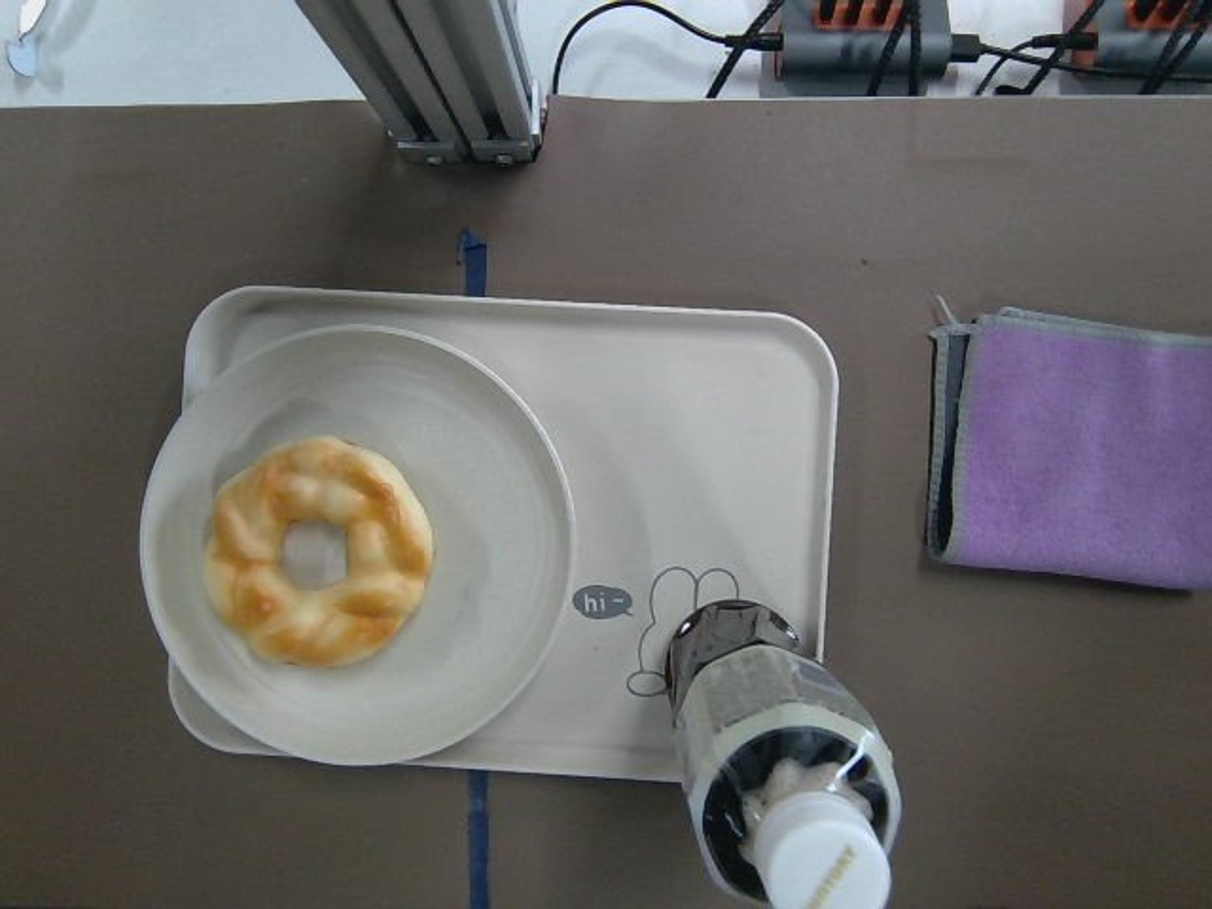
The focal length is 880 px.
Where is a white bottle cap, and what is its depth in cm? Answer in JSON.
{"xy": [819, 853], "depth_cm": 21.5}
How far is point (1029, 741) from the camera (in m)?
0.42
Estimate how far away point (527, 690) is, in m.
0.42
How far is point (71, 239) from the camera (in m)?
0.43
